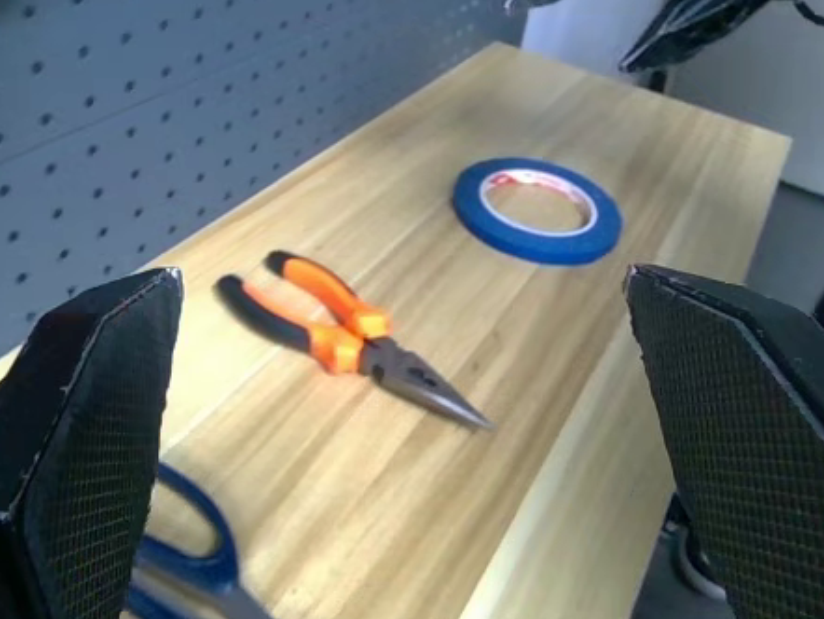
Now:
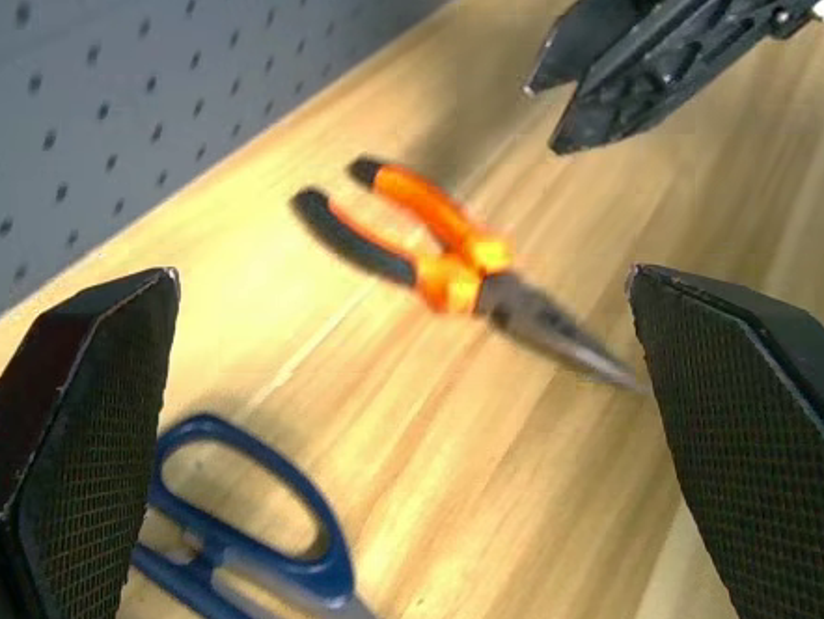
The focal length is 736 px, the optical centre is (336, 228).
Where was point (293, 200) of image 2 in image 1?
[216, 285]
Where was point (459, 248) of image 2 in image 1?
[347, 321]
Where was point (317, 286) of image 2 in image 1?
[231, 353]
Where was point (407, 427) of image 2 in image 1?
[295, 461]
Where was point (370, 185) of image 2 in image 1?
[280, 273]
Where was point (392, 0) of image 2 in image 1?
[308, 125]
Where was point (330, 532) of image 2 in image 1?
[224, 537]
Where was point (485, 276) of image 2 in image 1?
[366, 343]
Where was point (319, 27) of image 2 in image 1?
[243, 147]
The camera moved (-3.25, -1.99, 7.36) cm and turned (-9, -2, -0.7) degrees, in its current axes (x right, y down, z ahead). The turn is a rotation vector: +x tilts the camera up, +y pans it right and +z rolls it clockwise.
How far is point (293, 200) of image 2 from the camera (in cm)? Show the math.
Match in image 1: (216, 285)
Lens distortion: small
With the camera's turn undone = (216, 285) rotated by (9, 2, 0.7) degrees = (242, 168)
Parallax in x = 242 − 293 = -51 px
Pixels from centre = 242 − 336 = -94 px
Depth = (focal length × move right − pixels from centre × move ahead) ÷ parallax = (736 × (-3.25) − (-94) × 7.36) ÷ (-51) = (-2392 − (-691.84)) ÷ (-51) = -1700.16 ÷ (-51) = 33.3 cm
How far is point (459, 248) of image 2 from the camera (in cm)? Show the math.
Match in image 1: (347, 321)
Lens distortion: small
With the camera's turn undone = (347, 321) rotated by (9, 2, 0.7) degrees = (372, 205)
Parallax in x = 372 − 459 = -87 px
Pixels from centre = 372 − 336 = 36 px
Depth = (focal length × move right − pixels from centre × move ahead) ÷ parallax = (736 × (-3.25) − 36 × 7.36) ÷ (-87) = (-2392 − 264.96) ÷ (-87) = -2656.96 ÷ (-87) = 30.5 cm
